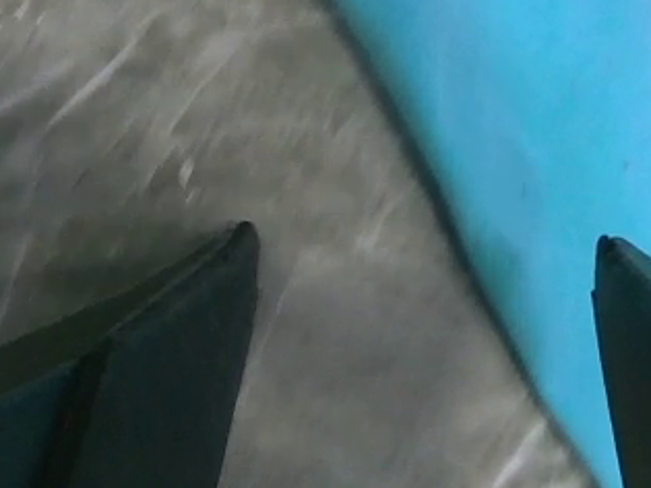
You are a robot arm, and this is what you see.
3D dist the spot at pixel (416, 236) to the spot at pixel (532, 228) ... 0.03 m
the spot at pixel (311, 257) distance from viewpoint ... 0.17 m
depth at the spot at pixel (532, 228) ... 0.19 m
camera-to-spot at pixel (162, 48) distance ... 0.14 m
the spot at pixel (404, 19) depth from viewpoint ... 0.16 m
real distance the spot at pixel (311, 257) to the spot at pixel (280, 466) ... 0.04 m
the spot at pixel (280, 466) z distance from camera ... 0.17 m
